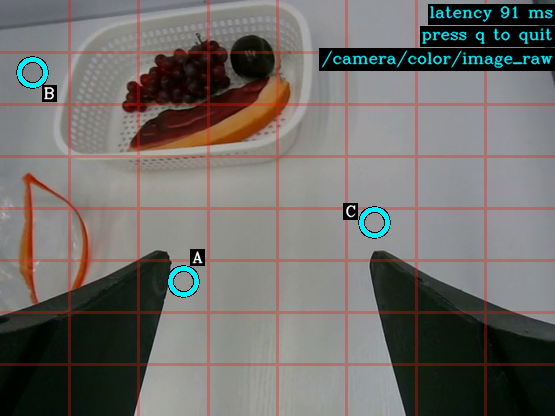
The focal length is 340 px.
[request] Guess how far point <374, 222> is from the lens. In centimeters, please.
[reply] 42.3 centimetres
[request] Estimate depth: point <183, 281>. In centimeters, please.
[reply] 44.1 centimetres
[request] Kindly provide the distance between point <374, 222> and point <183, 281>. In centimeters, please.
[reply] 25.7 centimetres
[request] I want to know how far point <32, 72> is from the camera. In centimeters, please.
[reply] 63.8 centimetres
